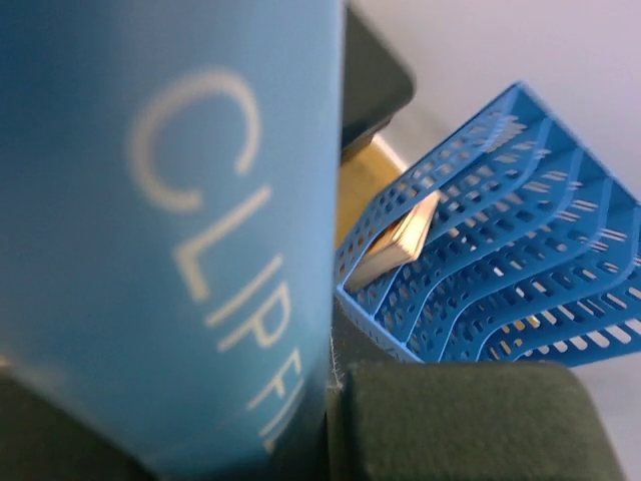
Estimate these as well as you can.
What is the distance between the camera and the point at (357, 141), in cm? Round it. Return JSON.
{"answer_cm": 53}
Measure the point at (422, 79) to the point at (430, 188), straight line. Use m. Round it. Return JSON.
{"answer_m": 0.27}
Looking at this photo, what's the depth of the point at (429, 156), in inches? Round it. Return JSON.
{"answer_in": 22}
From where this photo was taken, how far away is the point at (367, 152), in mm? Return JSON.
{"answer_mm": 724}
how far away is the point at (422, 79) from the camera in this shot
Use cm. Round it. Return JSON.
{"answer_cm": 63}
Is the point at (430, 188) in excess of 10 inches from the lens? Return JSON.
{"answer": true}
